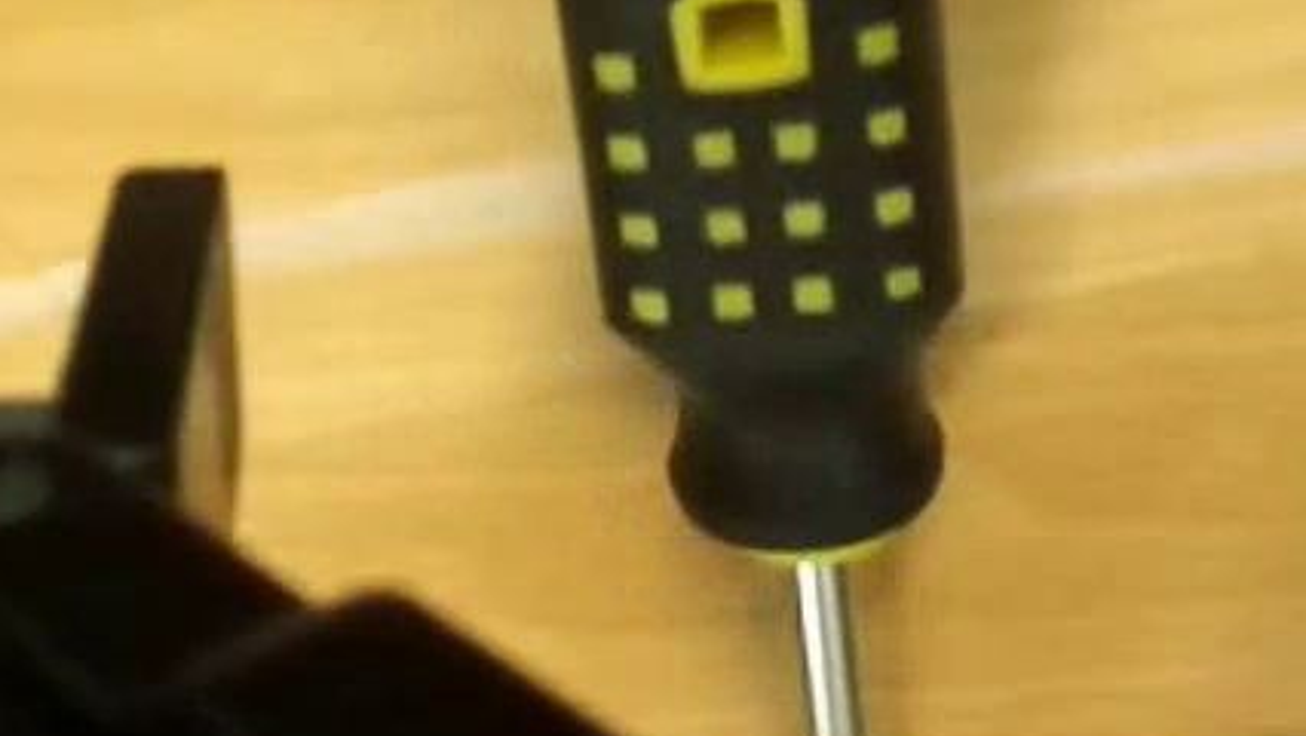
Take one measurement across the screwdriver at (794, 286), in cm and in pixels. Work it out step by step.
Actual size ≈ 3.1 cm
Edges: (601, 304), (962, 272)
Apparent size = √((962 - 601)² + (304 - 272)²) = 362 px
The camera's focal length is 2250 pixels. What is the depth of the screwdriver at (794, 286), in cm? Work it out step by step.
Depth = focal length × actual size / apparent size = 2250 × 3.1 / 362 = 19.3 cm
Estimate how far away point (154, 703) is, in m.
0.093
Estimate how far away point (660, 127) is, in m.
0.186
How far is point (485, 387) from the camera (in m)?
0.229
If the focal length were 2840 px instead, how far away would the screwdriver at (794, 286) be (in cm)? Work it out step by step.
Depth = focal length × actual size / apparent size = 2840 × 3.1 / 362 = 24.3 cm
